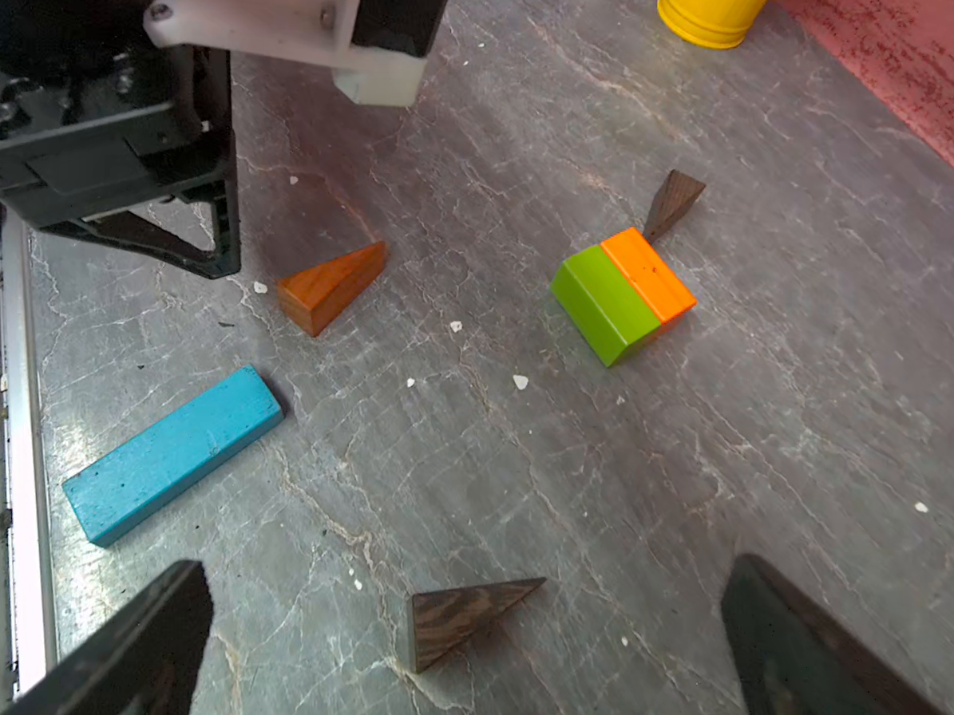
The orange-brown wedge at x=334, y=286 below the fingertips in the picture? no
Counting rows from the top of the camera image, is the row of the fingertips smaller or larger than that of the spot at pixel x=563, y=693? smaller
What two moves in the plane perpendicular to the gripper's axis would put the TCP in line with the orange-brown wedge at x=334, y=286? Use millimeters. left 70 millimeters / down 39 millimeters
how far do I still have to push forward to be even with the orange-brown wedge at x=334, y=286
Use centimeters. about 19.6 centimeters
